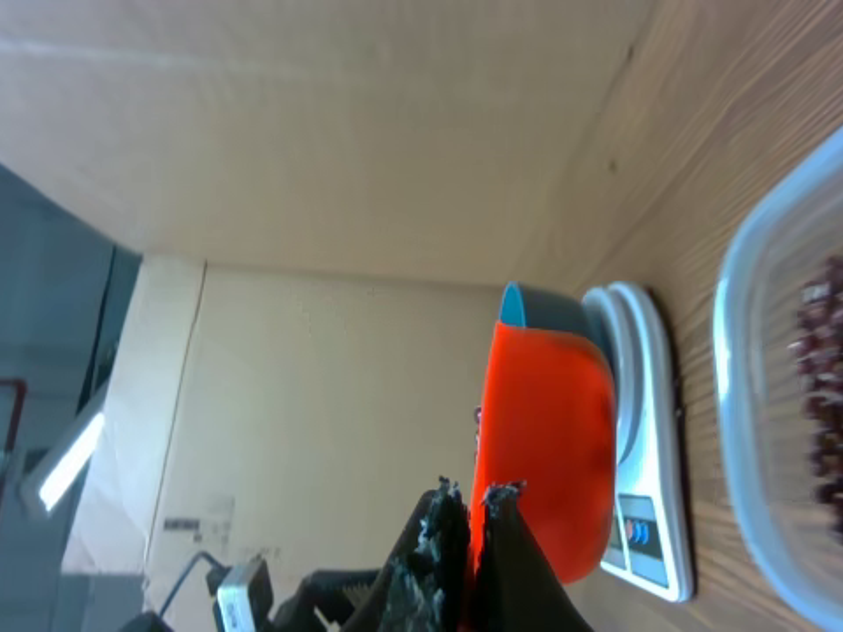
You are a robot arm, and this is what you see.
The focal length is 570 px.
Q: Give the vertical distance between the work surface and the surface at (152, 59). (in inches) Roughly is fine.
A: 17
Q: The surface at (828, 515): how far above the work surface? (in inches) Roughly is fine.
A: 2
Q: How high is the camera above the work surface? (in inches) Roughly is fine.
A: 7
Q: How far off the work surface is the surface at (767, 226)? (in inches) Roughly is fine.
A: 3
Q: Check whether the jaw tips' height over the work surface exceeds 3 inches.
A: yes
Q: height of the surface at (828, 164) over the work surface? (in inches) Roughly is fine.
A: 3
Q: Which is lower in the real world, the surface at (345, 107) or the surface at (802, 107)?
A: surface at (802, 107)
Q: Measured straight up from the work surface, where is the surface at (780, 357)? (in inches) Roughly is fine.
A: 2
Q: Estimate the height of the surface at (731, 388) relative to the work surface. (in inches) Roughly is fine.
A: 3
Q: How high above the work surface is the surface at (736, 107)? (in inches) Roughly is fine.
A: 0
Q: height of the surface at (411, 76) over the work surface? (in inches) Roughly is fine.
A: 8
